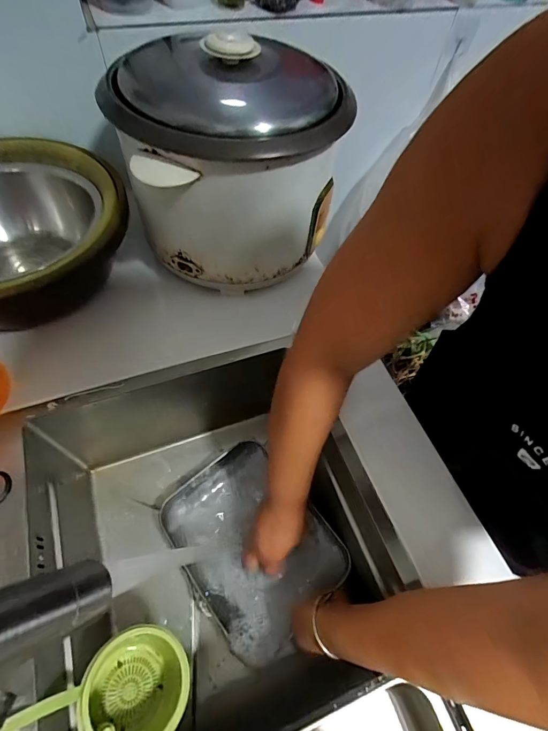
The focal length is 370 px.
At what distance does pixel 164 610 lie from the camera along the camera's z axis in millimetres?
532

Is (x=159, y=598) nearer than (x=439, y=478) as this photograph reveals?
No

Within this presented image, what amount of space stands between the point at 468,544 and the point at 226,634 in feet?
1.064

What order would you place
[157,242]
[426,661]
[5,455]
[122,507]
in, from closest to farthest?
[426,661] → [5,455] → [157,242] → [122,507]

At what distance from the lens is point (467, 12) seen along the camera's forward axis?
0.714 meters

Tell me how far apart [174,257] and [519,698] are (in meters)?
0.554

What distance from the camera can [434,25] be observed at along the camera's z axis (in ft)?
2.414

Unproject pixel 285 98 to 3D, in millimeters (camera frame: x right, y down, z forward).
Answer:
(14, -323, 444)

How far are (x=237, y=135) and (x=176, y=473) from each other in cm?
50.6

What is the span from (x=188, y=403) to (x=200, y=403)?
0.026 meters

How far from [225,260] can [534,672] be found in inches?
19.51

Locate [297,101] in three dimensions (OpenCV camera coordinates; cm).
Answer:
(3.0, -33.2, 46.3)

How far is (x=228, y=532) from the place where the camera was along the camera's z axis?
55.6 cm

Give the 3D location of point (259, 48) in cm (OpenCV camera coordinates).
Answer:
(-1.7, -36.8, 42.6)

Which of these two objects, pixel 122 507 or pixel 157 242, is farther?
pixel 122 507

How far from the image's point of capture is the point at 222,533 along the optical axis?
0.555m

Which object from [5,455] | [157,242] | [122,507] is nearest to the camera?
[5,455]

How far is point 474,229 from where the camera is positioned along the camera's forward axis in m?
0.235

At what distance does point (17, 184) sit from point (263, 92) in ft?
1.282

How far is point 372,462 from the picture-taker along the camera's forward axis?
476mm

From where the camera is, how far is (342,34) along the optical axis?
60.5 cm

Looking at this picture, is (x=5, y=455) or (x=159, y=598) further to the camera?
(x=159, y=598)

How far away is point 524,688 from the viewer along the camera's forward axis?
24.6 cm
